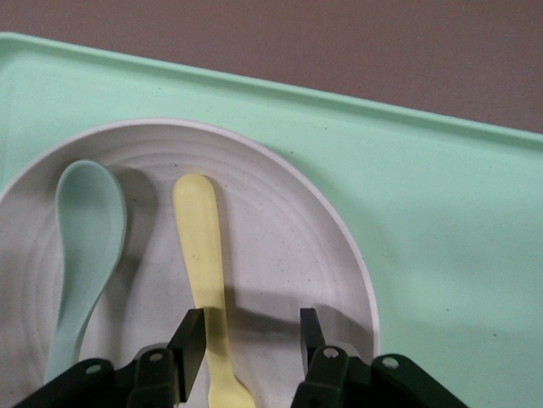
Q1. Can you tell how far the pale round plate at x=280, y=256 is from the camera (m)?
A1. About 0.166m

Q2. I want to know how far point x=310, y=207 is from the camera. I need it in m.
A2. About 0.150m

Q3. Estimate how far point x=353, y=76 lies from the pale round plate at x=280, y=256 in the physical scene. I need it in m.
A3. About 0.096m

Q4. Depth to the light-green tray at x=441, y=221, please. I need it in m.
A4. About 0.160m

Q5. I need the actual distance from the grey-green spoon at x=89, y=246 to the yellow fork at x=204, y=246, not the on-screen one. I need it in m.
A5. About 0.057m

